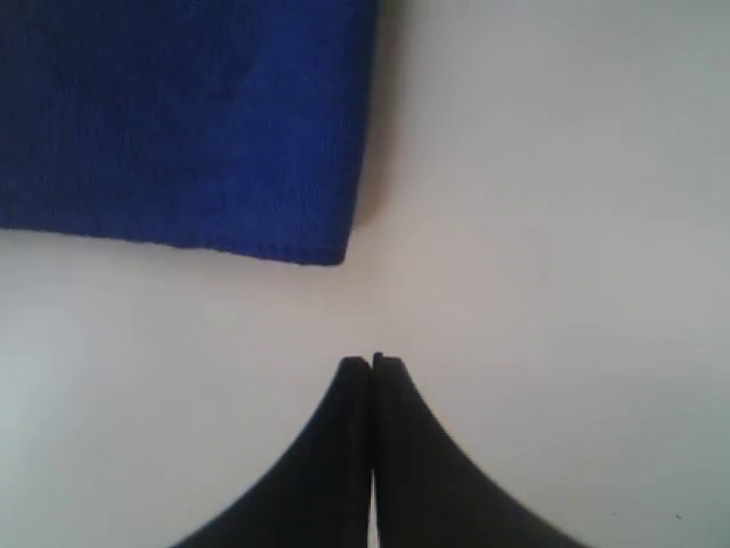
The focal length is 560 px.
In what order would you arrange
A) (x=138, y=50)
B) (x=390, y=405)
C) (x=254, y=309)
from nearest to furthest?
(x=390, y=405), (x=138, y=50), (x=254, y=309)

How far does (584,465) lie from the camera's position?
0.779 ft

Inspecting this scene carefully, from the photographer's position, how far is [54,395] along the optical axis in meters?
0.226

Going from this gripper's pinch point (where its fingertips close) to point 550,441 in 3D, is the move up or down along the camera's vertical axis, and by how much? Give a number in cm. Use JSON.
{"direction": "down", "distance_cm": 4.8}

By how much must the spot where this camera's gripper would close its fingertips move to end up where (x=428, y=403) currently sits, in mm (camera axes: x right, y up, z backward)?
(25, -31, -110)

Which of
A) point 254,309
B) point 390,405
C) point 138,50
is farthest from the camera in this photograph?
point 254,309

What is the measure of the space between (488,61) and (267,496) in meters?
0.152

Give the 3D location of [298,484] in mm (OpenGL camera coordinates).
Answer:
(-8, -30, -72)

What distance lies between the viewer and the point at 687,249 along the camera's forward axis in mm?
203

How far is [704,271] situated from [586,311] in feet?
0.141

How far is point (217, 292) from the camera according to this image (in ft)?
0.695

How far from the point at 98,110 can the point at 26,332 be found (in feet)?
0.310

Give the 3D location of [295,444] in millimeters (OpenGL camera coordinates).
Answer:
(-10, -29, -83)

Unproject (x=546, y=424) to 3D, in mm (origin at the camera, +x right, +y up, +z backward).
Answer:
(75, -72, -231)

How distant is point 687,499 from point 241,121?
9.46 inches

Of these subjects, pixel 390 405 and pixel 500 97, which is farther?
pixel 500 97

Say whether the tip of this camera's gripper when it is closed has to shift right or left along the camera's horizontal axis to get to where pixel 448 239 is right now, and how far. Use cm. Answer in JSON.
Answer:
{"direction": "right", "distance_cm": 3.0}

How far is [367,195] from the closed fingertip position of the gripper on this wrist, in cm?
9.3

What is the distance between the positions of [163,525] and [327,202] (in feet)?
0.557

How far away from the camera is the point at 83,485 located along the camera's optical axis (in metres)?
0.242

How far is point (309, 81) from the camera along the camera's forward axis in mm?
177

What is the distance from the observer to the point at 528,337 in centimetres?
21.7

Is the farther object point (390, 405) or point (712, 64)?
point (712, 64)

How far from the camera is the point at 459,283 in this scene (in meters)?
0.211

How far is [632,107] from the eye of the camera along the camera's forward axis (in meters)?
0.183

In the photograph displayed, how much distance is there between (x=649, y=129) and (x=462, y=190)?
0.206 ft
